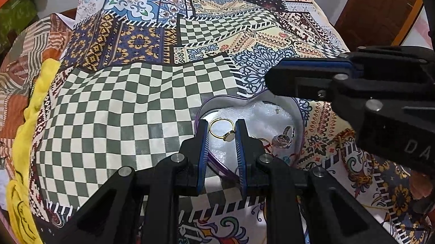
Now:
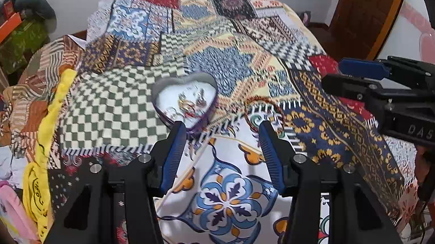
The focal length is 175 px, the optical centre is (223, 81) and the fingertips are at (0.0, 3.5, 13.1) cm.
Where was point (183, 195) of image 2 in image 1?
out of view
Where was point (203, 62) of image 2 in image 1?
[258, 68]
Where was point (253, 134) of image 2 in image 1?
[352, 184]
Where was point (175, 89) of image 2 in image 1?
[233, 115]
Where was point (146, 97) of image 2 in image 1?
[177, 126]
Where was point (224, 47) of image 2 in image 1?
[278, 48]
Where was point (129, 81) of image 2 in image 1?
[142, 91]
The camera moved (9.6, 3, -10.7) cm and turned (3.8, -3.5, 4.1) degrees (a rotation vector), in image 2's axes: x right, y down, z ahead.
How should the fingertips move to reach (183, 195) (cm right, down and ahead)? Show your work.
Same point in image 1: out of view, so can't triangulate
Depth by eye ≈ 16.6 cm
Right of the camera ≈ -4.5 cm
Down from the camera ≈ 13.1 cm
From the fingertips = (right, down, depth) - fingertips = (-4.5, 13.1, 16.6) - (0.0, 3.5, 13.1) = (-4.5, 9.6, 3.5) cm
Would closing now pinch that exact spot? no
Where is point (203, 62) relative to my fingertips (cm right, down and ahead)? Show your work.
Same point in image 1: (258, 68)
Lens distortion: small
Without the rotation = (258, 68) rotated by (-3.8, 3.5, -4.1) degrees = (269, 77)
Disparity in x = 269 - 203 = 66 px
Pixels from centre = 269 - 223 = 46 px
Depth = (focal length · move right - pixels from centre · move ahead) / disparity = (175 · 9.6 - 46 · (-10.7)) / 66 = (1680 - (-492.2)) / 66 = 2172.2 / 66 = 32.9 cm
Right of the camera = (x - centre x) · depth / focal length = (203 - 223) · 32.9 / 175 = -3.8 cm
Down from the camera = (y - centre y) · depth / focal length = (62 - 81) · 32.9 / 175 = -3.6 cm
From the fingertips = (right, down, depth) - fingertips = (-3.8, -3.6, 32.9) - (0.0, 3.5, 13.1) = (-3.8, -7.1, 19.8) cm
Would closing now pinch that exact spot? no
